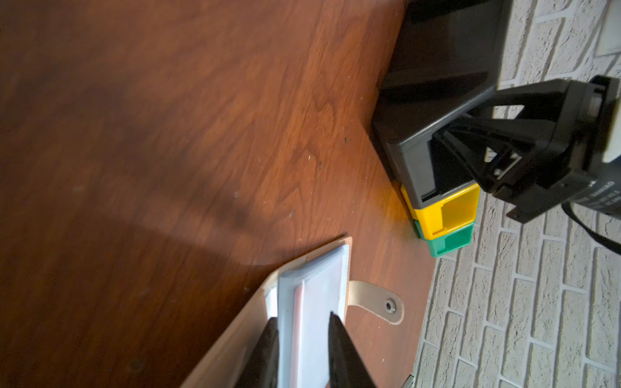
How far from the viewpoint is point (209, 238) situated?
0.088 meters

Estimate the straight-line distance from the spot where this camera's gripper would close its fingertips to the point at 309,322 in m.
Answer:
0.027

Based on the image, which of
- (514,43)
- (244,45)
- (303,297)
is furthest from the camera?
(514,43)

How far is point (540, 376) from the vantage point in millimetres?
553

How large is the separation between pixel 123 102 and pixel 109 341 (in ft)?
0.225

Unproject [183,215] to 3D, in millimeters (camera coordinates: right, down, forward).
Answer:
(-45, 6, 79)

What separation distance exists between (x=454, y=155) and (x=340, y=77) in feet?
0.539

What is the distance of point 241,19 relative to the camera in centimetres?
8.7

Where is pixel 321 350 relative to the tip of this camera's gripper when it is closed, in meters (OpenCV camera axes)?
(0.010, 0.038, 0.039)

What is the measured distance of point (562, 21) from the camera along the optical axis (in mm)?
409

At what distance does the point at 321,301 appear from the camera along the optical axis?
0.129m

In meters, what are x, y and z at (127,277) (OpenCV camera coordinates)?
(-0.057, 0.024, 0.069)

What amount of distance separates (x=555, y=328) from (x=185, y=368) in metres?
0.884

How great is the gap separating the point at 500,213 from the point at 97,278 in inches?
36.79

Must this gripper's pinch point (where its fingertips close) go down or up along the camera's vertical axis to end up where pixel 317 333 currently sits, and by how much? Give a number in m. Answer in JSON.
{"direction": "down", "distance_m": 0.024}

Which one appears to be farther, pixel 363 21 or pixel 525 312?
pixel 525 312

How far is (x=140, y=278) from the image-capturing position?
0.235ft

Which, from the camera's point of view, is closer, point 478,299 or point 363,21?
point 363,21

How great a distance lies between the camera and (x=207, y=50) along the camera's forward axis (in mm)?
78

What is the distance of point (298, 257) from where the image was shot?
0.133m

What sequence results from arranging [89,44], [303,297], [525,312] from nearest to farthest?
[89,44]
[303,297]
[525,312]

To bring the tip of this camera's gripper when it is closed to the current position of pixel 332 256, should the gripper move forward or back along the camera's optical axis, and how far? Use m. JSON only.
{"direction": "forward", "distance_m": 0.052}

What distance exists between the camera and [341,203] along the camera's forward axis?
0.169 m

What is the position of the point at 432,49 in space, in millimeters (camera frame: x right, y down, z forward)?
(103, -114, 176)

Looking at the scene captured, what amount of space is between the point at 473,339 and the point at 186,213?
87.6cm

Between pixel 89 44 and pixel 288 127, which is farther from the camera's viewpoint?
pixel 288 127

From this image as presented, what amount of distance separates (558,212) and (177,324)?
3.111 feet
